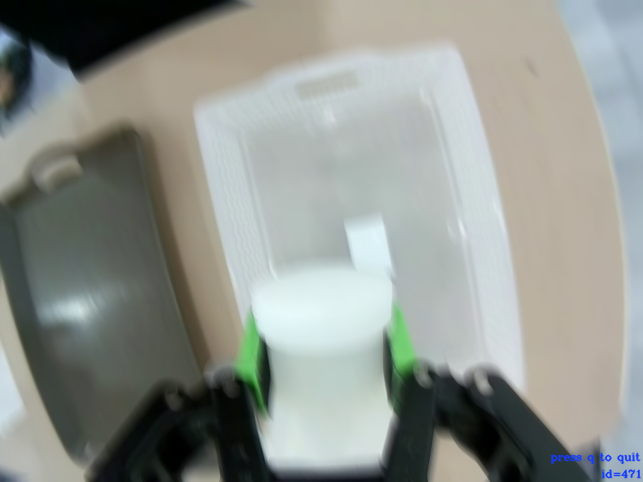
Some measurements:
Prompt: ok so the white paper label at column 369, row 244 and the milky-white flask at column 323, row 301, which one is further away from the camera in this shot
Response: The white paper label

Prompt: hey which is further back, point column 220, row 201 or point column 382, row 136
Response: Point column 382, row 136

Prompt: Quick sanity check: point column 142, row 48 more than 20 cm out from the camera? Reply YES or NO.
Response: YES

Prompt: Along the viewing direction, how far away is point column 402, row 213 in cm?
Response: Roughly 33.1 cm

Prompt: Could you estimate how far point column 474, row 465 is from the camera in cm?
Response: Roughly 34.5 cm

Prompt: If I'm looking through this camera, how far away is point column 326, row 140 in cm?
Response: Roughly 33.1 cm

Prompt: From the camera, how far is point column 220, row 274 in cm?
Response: Roughly 35.1 cm

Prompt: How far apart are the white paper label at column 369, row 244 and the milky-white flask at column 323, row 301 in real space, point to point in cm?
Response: Roughly 22.2 cm

